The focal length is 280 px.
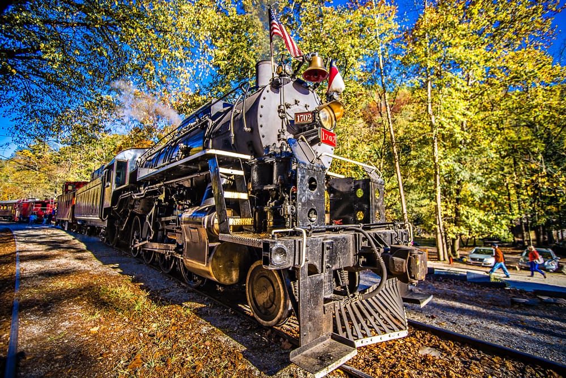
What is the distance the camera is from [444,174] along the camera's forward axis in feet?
41.3

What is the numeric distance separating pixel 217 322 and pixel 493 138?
48.2ft

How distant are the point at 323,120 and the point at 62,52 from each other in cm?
802

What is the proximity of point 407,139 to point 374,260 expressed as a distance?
12.0 m

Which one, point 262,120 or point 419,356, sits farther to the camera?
point 262,120

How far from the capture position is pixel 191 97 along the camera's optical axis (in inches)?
612

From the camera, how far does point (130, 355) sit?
114 inches

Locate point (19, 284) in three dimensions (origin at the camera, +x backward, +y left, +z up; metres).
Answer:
(-5.27, 4.92, -1.78)

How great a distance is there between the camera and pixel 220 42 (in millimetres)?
13508

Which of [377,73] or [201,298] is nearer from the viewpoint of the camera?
[201,298]

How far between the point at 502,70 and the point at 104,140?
2189 centimetres

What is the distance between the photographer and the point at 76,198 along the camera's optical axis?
15.5 meters

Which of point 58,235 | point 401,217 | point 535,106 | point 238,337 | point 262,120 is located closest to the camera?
point 238,337

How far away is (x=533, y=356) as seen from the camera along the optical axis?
2904 millimetres

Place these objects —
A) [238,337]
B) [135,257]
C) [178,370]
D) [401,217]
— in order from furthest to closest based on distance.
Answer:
[401,217] → [135,257] → [238,337] → [178,370]

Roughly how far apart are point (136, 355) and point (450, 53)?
1288 cm

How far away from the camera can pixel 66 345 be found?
121 inches

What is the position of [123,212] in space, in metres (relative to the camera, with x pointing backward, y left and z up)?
(-8.62, 4.88, -0.71)

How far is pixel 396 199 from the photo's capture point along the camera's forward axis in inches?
658

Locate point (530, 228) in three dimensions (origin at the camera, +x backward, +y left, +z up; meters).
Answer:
(-18.25, -15.98, -2.57)

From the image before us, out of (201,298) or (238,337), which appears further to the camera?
(201,298)

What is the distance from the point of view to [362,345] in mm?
2740

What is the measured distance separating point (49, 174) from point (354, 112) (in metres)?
28.6
